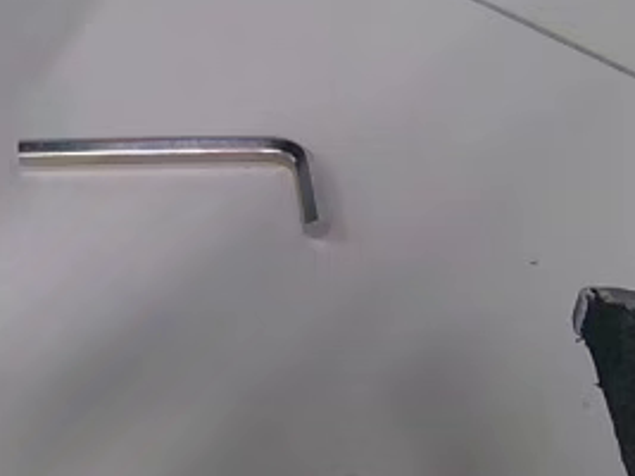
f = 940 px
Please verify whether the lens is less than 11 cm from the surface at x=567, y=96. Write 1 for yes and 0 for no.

0

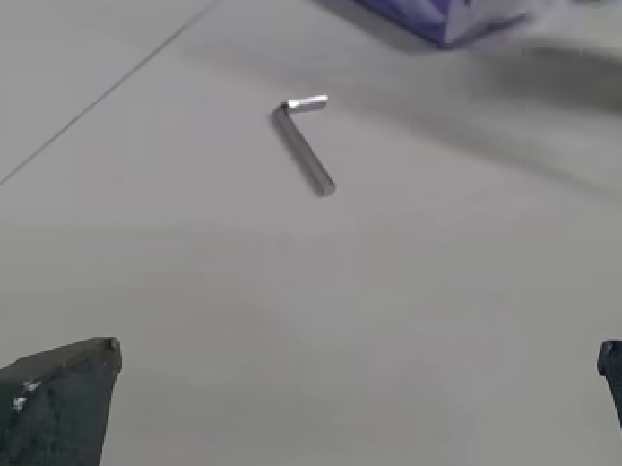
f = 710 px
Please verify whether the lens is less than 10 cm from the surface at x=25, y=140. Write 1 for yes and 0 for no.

0

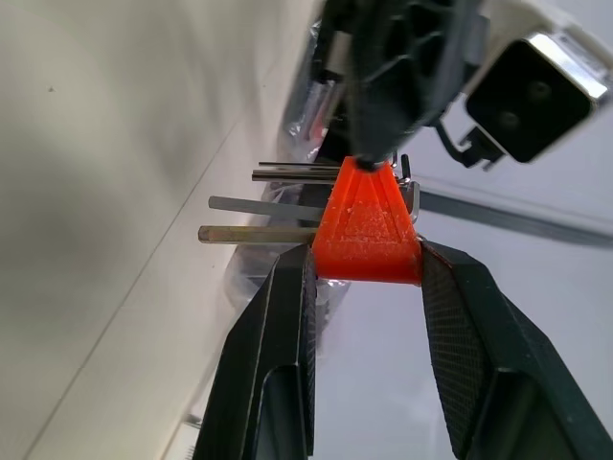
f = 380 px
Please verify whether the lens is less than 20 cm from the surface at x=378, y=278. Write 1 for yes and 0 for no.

1

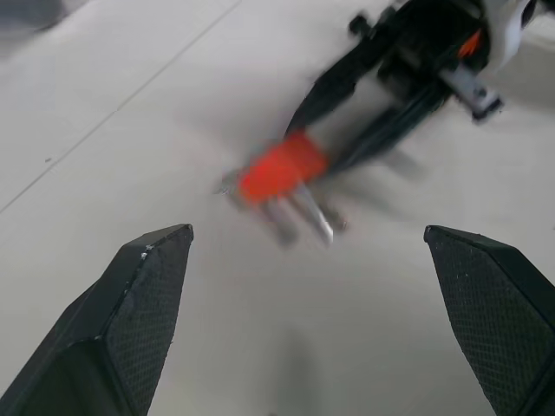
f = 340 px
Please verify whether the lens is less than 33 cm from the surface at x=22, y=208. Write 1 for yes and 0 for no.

1

